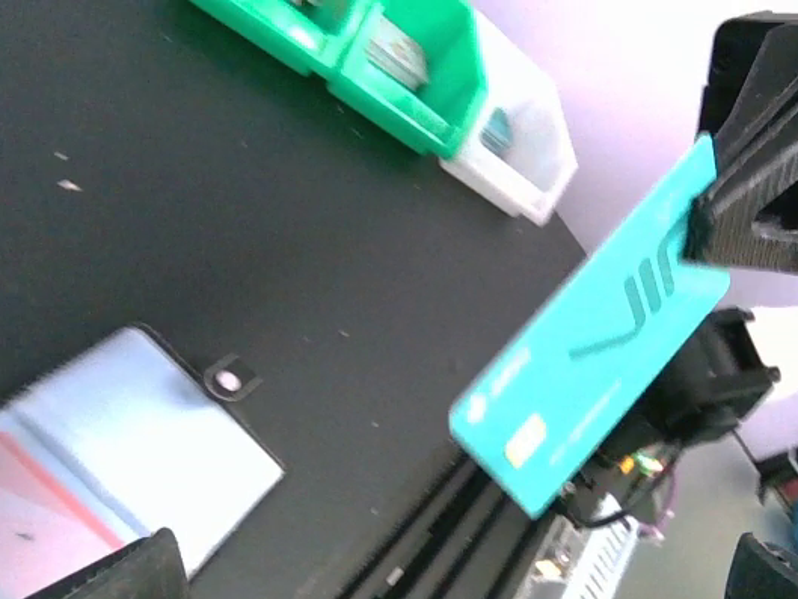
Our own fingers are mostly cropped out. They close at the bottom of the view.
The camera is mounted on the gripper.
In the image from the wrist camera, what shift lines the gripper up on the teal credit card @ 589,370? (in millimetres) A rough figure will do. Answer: You point straight at the teal credit card @ 589,370 after moving 29 millimetres right and 12 millimetres up.
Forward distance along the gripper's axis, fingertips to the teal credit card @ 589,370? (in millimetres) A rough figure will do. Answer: Along the tool axis, the teal credit card @ 589,370 sits beyond the tool tip by 49 millimetres.
